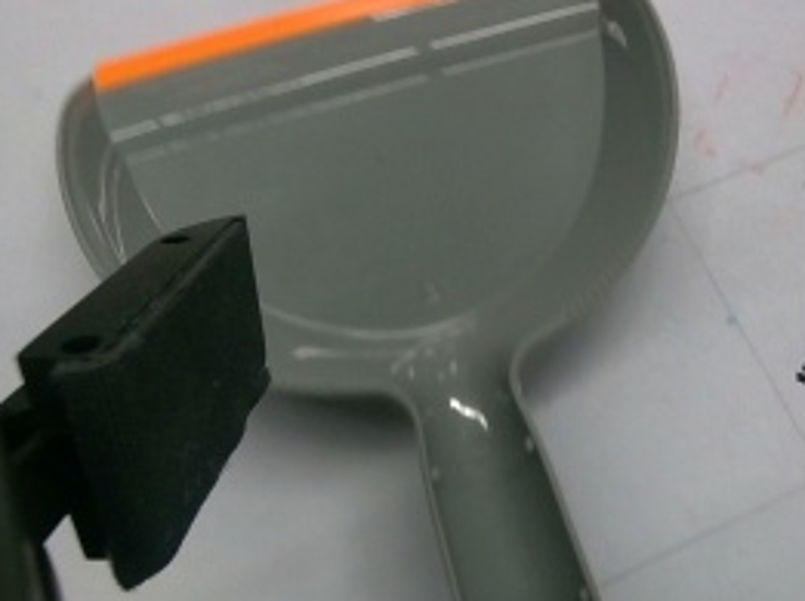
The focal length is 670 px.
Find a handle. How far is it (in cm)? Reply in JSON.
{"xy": [522, 587], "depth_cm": 14.1}
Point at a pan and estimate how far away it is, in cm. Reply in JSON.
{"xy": [427, 124], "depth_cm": 21.4}
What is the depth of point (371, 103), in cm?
21.6
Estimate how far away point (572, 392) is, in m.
0.185
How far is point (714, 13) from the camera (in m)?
0.228
